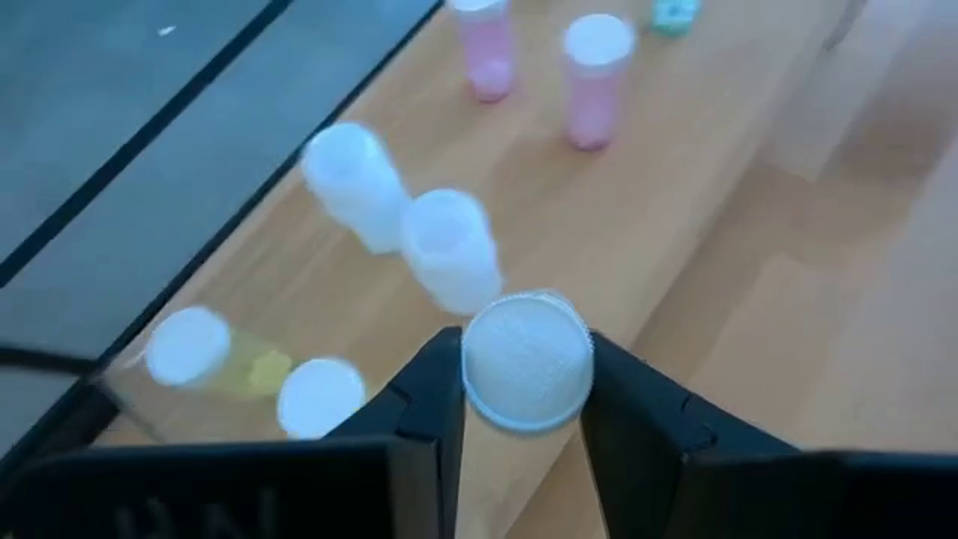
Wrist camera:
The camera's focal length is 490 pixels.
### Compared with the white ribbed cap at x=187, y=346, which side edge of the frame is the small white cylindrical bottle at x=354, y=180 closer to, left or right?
right

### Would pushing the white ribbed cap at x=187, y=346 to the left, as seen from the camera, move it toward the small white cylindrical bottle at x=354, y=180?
no

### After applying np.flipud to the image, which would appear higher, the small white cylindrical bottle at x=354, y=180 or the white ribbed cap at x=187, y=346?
the white ribbed cap

